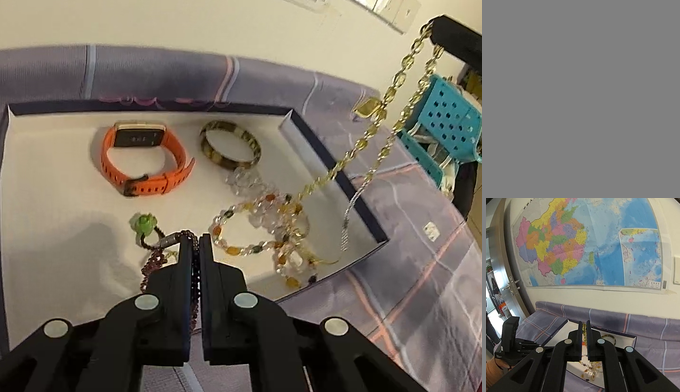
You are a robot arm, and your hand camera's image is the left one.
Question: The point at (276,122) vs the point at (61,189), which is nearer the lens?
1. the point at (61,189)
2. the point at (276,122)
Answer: 1. the point at (61,189)

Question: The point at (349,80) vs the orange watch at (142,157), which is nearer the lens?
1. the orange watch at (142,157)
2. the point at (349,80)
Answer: 1. the orange watch at (142,157)

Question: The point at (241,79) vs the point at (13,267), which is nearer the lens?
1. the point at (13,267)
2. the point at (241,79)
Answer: 1. the point at (13,267)

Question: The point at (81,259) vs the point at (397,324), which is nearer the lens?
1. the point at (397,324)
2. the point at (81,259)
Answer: 2. the point at (81,259)

